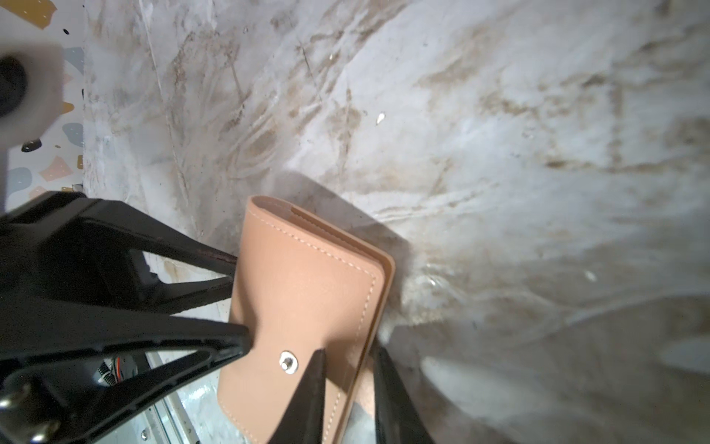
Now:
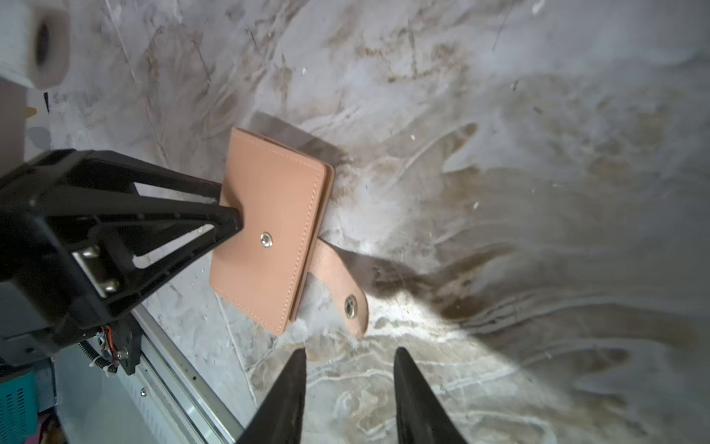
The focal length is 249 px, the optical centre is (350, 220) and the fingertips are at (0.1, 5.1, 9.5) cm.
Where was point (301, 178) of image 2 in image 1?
[347, 284]
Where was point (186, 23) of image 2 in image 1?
[220, 31]
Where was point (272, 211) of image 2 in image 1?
[300, 323]
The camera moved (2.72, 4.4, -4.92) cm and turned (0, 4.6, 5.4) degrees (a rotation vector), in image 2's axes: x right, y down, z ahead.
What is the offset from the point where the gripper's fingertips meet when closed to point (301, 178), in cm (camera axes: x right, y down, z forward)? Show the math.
Same point in image 1: (347, 284)
Lens distortion: small
Without the rotation = (347, 284) rotated by (0, -4.6, -5.4) degrees = (333, 285)
Parallax in y = 285 − 178 = 107 px
Pixels from centre = 285 − 220 = 65 px
Depth = (focal length × move down − pixels from centre × move ahead) / parallax = (249 × 4.4 − 65 × (-4.92)) / 107 = (1095.6 − (-319.8)) / 107 = 1415.4 / 107 = 13.2 cm
Right of the camera = (x − centre x) × depth / focal length = (301 − 350) × 13.2 / 249 = -2.6 cm
Down from the camera = (y − centre y) × depth / focal length = (178 − 220) × 13.2 / 249 = -2.2 cm
From the fingertips = (right, down, depth) − fingertips = (-2.6, -2.2, 13.2) − (0.1, 5.1, 9.5) = (-2.7, -7.3, 3.7) cm
Would closing now pinch that exact spot? no
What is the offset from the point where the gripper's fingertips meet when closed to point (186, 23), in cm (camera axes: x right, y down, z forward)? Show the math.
Same point in image 1: (220, 31)
Lens distortion: small, but non-square pixels can throw off triangulation
Depth ≈ 19.5 cm
Right of the camera ≈ -12.9 cm
Down from the camera ≈ -14.4 cm
From the fingertips = (right, down, depth) − fingertips = (-12.9, -14.4, 19.5) − (0.1, 5.1, 9.5) = (-13.0, -19.5, 10.0) cm
Would closing now pinch that exact spot? no
